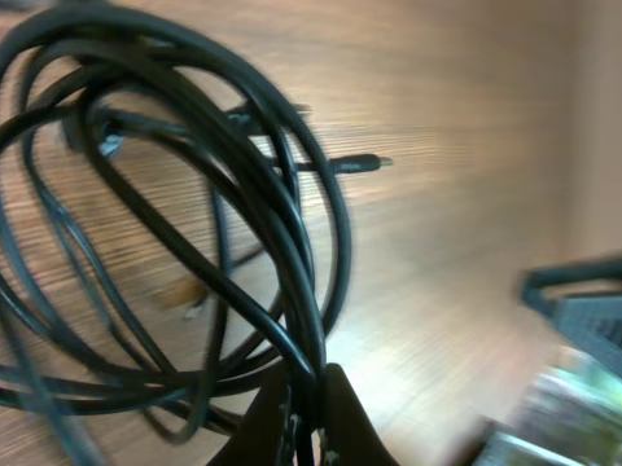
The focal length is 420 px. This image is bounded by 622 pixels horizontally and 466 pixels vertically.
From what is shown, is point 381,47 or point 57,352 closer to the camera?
point 57,352

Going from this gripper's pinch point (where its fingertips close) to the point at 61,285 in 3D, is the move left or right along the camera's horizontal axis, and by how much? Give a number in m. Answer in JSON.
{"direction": "left", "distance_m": 0.111}

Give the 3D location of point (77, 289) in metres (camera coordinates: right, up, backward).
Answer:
(-0.107, -0.026, -0.192)

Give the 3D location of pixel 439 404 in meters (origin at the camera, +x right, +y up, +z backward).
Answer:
(0.148, -0.196, -0.478)

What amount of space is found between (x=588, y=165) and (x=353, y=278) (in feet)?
2.06

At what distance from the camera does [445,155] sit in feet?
1.40

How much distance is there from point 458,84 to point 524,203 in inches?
10.47

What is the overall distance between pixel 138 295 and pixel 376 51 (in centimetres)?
25.5

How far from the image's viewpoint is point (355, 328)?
34.6 cm

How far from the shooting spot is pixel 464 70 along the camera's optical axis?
1.448 feet

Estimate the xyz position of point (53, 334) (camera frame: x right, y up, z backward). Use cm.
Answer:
(-10.7, -4.2, -17.4)

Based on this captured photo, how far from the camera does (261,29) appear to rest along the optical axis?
251 millimetres

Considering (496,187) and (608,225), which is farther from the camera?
(608,225)

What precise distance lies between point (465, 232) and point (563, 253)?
438 mm

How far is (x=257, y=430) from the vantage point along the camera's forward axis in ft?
0.20

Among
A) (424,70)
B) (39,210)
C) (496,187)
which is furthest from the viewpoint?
(496,187)

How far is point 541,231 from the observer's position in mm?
682

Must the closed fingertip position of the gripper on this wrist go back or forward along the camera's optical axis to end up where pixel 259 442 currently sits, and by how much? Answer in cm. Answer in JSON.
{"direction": "back", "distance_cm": 3.6}

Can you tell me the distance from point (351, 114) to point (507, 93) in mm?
313

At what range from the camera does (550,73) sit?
2.102 feet

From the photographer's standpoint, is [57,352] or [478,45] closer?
[57,352]

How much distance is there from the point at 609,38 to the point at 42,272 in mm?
857

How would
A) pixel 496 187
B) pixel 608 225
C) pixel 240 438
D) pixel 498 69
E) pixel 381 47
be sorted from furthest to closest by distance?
pixel 608 225
pixel 496 187
pixel 498 69
pixel 381 47
pixel 240 438

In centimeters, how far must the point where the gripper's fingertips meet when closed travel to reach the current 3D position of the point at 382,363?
30.8

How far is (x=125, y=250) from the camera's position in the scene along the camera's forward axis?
20.5 centimetres

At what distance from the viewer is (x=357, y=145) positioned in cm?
32.5

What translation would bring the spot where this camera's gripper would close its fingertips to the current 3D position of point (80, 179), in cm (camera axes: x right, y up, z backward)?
(-10.2, 5.8, -9.3)
